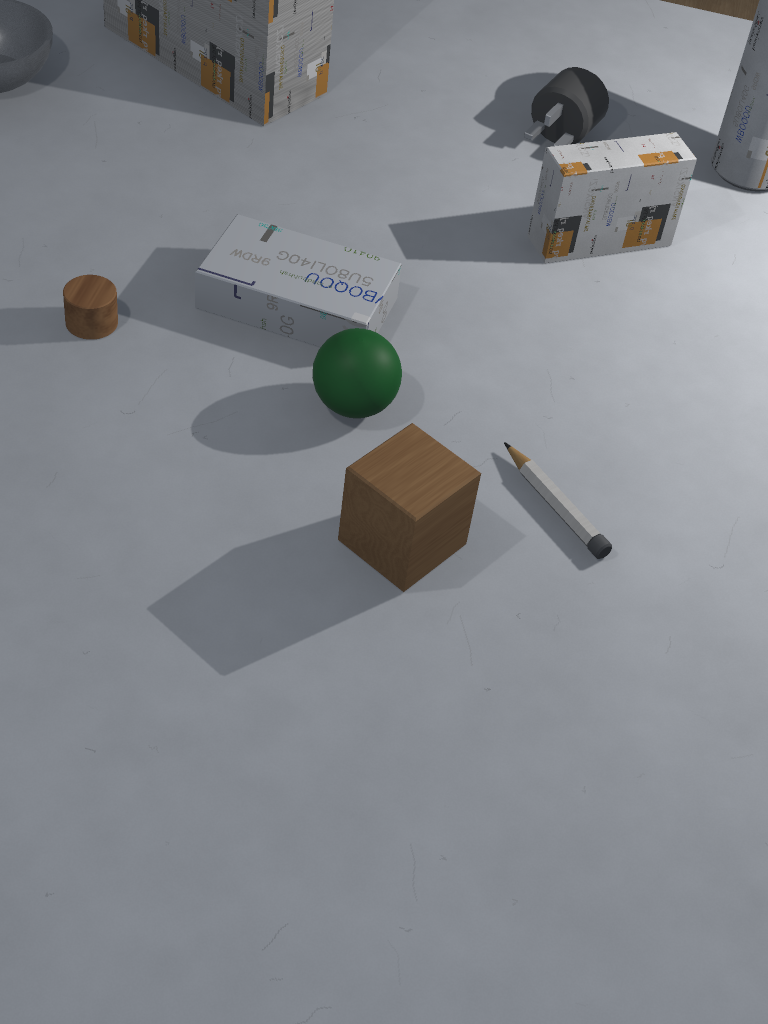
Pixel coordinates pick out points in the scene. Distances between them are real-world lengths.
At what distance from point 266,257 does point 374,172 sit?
149 mm

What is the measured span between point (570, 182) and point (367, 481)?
0.903 feet

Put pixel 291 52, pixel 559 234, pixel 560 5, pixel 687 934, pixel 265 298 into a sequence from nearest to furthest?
pixel 687 934 < pixel 265 298 < pixel 559 234 < pixel 291 52 < pixel 560 5

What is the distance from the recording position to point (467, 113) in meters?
1.031

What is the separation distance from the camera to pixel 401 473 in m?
0.718

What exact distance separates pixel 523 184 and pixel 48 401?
36.0 centimetres

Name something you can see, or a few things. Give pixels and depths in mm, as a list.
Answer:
- ball [357, 373]: 784 mm
- block [407, 506]: 704 mm

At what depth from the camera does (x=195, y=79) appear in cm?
101.9

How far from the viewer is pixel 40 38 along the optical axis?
3.295 feet

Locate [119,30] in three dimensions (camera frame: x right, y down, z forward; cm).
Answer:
(-18.6, -33.8, 104.9)

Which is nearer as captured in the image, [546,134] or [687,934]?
[687,934]

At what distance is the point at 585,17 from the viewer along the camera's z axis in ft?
3.722

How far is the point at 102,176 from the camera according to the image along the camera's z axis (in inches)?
37.12

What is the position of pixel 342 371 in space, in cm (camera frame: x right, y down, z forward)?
(-2.2, -7.4, 78.5)

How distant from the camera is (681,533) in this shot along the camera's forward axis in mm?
785

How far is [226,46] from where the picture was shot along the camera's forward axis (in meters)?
0.979

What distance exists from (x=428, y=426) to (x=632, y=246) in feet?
0.706
